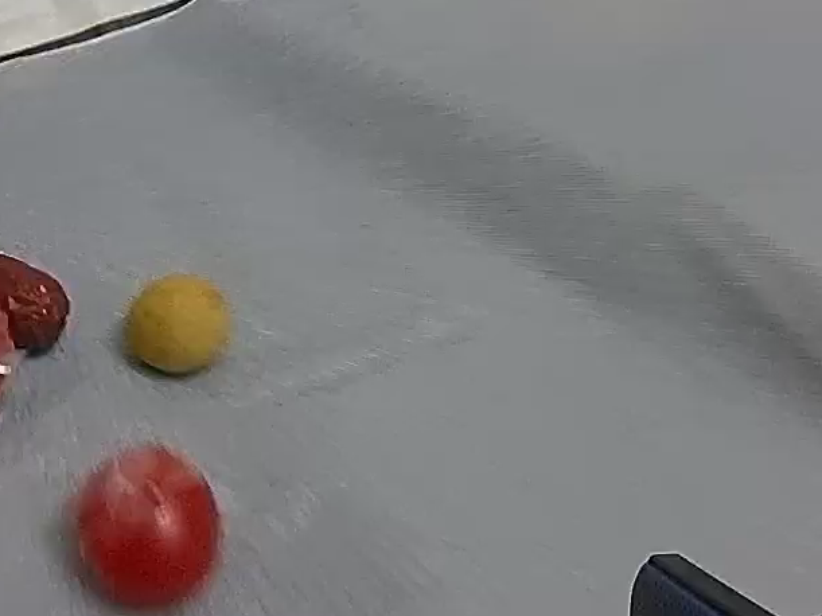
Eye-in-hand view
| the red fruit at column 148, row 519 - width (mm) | 30 |
